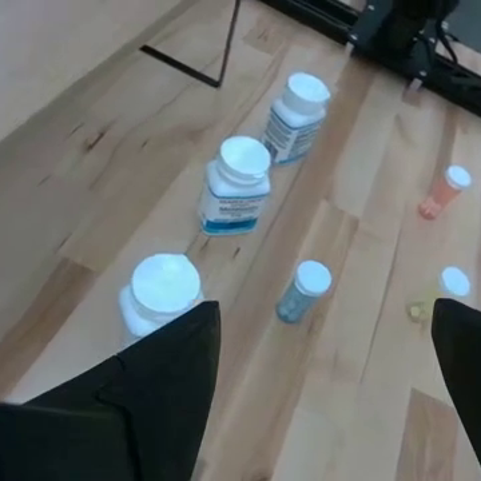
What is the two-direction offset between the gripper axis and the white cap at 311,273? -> right 7 mm and down 72 mm
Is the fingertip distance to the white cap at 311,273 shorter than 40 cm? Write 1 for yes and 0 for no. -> 1
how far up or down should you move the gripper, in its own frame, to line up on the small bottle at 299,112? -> up 34 mm
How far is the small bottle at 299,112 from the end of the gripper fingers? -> ~324 mm
